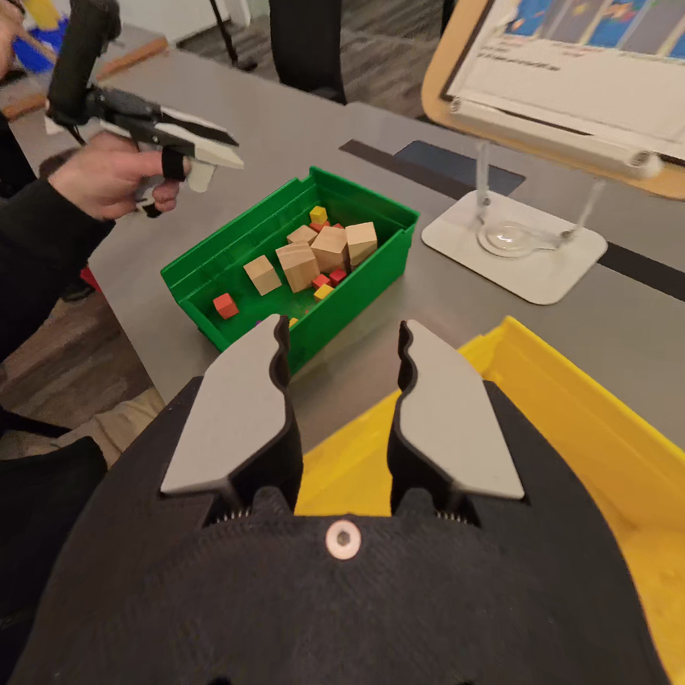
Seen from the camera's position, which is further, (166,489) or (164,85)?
(164,85)

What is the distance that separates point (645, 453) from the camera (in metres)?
0.22

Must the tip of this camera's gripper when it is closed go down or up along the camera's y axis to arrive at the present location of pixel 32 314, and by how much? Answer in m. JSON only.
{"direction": "up", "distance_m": 0.024}

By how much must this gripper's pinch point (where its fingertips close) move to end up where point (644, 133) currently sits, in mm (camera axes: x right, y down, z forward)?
(262, -171, 106)

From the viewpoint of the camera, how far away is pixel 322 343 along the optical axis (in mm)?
389

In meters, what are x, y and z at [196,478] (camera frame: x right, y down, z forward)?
(-0.032, 0.029, 0.062)

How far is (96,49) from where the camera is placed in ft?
0.88

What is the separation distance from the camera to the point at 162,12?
3.45m

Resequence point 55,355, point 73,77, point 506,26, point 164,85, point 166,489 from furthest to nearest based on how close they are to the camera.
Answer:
point 55,355
point 164,85
point 506,26
point 73,77
point 166,489

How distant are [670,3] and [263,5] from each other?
18.755ft

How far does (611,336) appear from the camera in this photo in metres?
0.35

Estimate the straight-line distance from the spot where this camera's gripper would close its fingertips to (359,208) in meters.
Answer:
0.35

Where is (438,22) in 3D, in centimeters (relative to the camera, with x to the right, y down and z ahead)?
(93.4, -312.3, 280.3)

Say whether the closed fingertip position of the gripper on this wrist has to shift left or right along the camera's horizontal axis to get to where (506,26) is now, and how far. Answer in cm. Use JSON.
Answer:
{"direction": "right", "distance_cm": 17.5}

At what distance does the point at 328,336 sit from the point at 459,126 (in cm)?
30.3

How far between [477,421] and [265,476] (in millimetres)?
56

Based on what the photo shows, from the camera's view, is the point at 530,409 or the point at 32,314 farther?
the point at 32,314

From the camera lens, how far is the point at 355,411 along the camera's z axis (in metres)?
0.35

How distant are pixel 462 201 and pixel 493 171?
10.7 cm

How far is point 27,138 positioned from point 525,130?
158.4 cm

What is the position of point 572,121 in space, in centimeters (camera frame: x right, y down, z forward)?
(22.3, -21.4, 27.8)

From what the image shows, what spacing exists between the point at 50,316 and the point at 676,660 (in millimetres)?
2268

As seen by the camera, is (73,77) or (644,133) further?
(73,77)

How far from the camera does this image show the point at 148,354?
0.44m

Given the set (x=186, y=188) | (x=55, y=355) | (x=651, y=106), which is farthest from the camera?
(x=55, y=355)

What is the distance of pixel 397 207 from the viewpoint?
37.7cm

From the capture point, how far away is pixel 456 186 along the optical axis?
534mm
